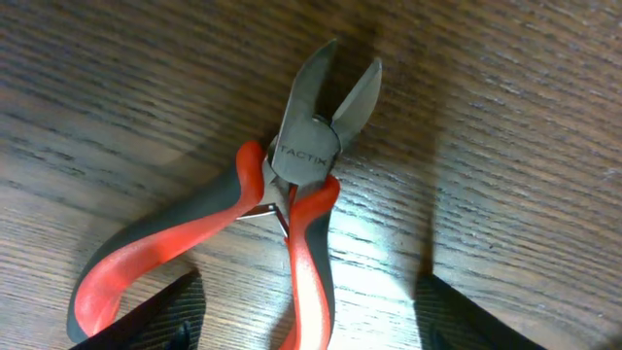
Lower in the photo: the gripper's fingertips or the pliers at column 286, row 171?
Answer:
The gripper's fingertips.
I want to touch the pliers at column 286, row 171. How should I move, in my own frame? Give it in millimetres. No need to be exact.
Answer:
4 millimeters to the left, 43 millimeters up, 10 millimeters back.
